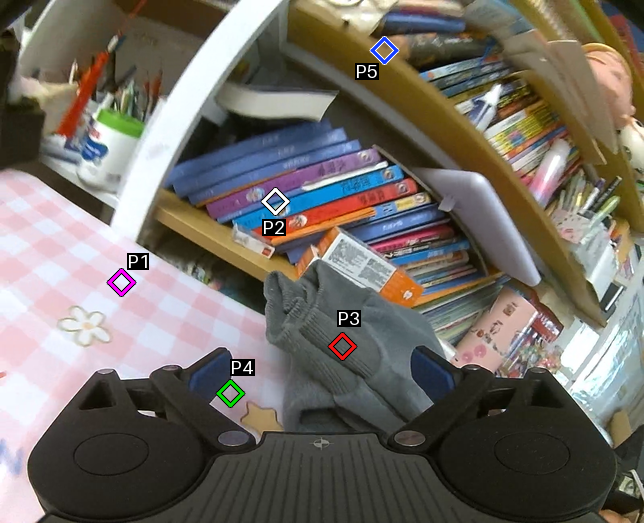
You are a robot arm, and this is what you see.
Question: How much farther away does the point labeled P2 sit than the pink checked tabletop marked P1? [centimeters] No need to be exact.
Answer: Close to 15 cm.

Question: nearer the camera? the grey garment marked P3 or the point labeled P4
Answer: the grey garment marked P3

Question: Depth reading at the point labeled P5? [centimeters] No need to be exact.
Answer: Depth: 25 cm.

